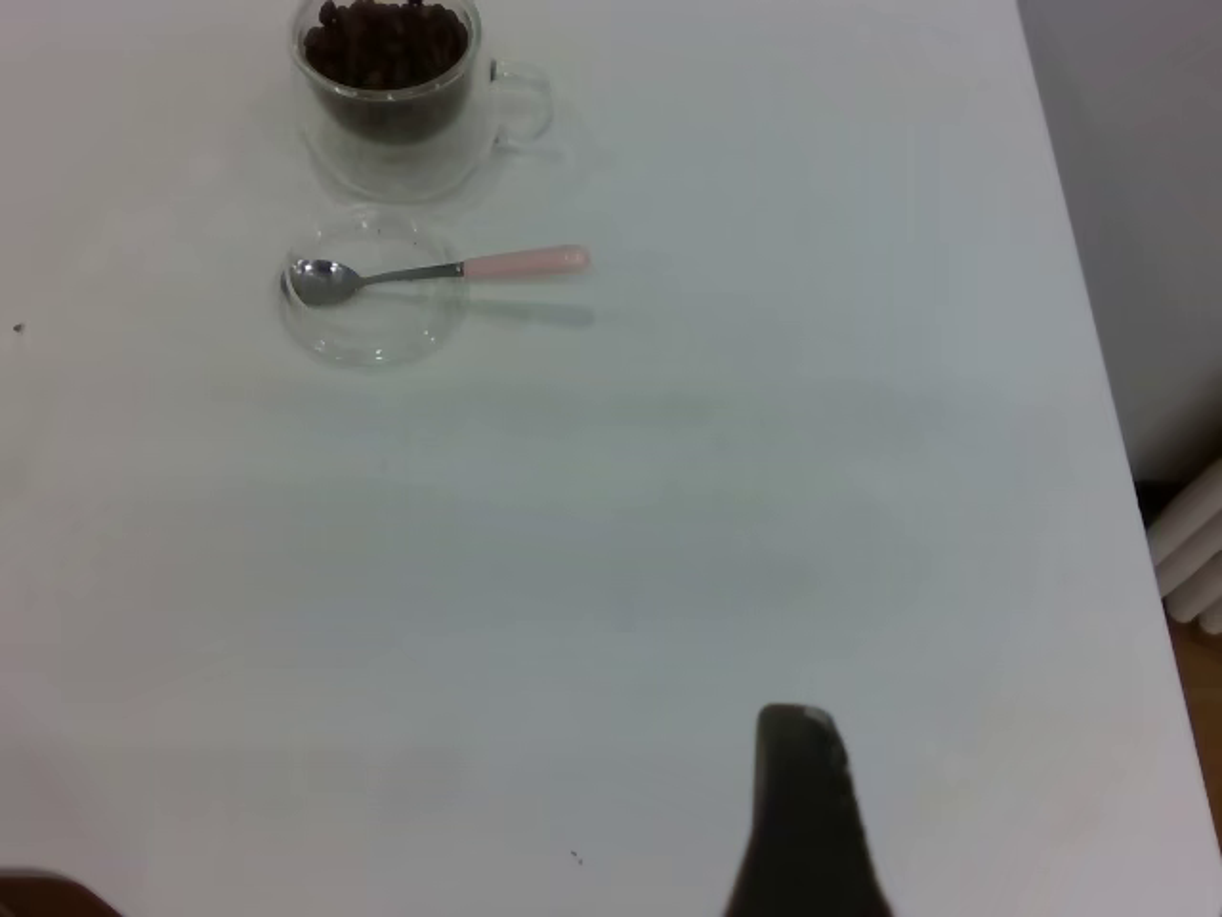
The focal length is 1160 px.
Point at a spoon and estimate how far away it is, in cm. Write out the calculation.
Location: (319, 281)
Endpoints: (293, 284), (585, 268)
Span in pixels = sqrt((585 - 293)^2 + (284 - 268)^2) = 292 px
True span ≈ 13.7 cm
Distance from the camera = focal length * true span / span in pixels = 1160 * 13.7 / 292 = 54.4 cm
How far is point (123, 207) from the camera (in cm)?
56.1
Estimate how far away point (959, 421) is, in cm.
53.0
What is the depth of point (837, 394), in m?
0.53
